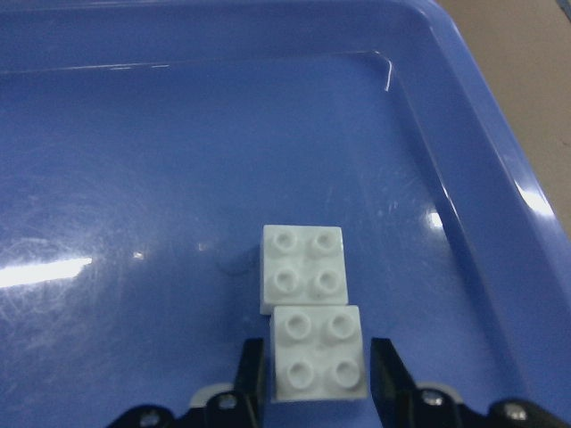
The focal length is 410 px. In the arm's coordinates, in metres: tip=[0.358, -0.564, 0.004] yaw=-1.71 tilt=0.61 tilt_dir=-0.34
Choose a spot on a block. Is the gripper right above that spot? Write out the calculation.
Block: pixel (302, 263)
Spot straight below the gripper: (318, 366)
Offset right in the picture: about -0.008 m
Offset up in the picture: about 0.035 m
Picture right, in the arm's axes = (cos(yaw), sin(yaw)) = (cos(-1.71), sin(-1.71)) = (-0.139, -0.990)
Picture up, in the arm's axes = (-sin(yaw), cos(yaw)) = (0.990, -0.139)
Move = offset right * picture right + offset up * picture up = -0.008 * (-0.139, -0.990) + 0.035 * (0.990, -0.139) = (0.036, 0.003) m
New position = tip + move = (0.358, -0.564) + (0.036, 0.003) = (0.394, -0.561) m
Length of the move = sqrt(0.036^2 + 0.003^2) = 0.036 m
Lined up (within 0.02 m)? 0.036 >= 0.02, so no
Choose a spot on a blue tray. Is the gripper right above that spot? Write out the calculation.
Blue tray: pixel (169, 127)
Spot straight below the gripper: (318, 366)
Offset right in the picture: about -0.069 m
Offset up in the picture: about 0.110 m
Picture right, in the arm's axes = (cos(yaw), sin(yaw)) = (cos(-1.71), sin(-1.71)) = (-0.139, -0.990)
Picture up, in the arm's axes = (-sin(yaw), cos(yaw)) = (0.990, -0.139)
Move = offset right * picture right + offset up * picture up = -0.069 * (-0.139, -0.990) + 0.110 * (0.990, -0.139) = (0.118, 0.053) m
New position = tip + move = (0.358, -0.564) + (0.118, 0.053) = (0.476, -0.511) m
Length of the move = sqrt(0.118^2 + 0.053^2) = 0.129 m
Lined up (within 0.02 m)? 0.129 >= 0.02, so no
